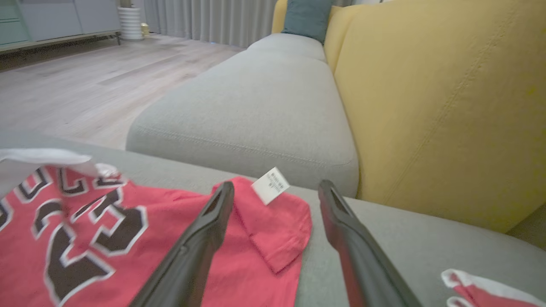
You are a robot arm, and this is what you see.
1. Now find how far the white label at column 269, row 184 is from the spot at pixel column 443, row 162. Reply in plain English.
I get 315 millimetres.
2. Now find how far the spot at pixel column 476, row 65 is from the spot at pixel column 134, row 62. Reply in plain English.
I get 2439 millimetres.
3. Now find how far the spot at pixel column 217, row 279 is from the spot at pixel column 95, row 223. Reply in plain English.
I get 106 millimetres.
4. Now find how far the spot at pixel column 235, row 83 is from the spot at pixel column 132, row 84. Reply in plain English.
I get 1300 millimetres.
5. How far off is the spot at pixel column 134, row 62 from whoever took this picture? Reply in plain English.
I'd say 1922 millimetres.
